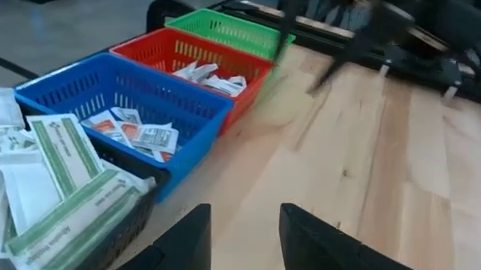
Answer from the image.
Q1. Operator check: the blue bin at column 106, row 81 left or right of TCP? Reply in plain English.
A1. From the hand's current position, the blue bin is to the left.

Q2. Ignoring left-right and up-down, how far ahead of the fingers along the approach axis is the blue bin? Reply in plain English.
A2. The approach depth from the fingertips to the blue bin is about 250 mm.

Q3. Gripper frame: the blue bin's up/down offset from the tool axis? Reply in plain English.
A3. Looking through the wrist camera, the vertical separation between the gripper's forward line and the blue bin is 21 mm up.

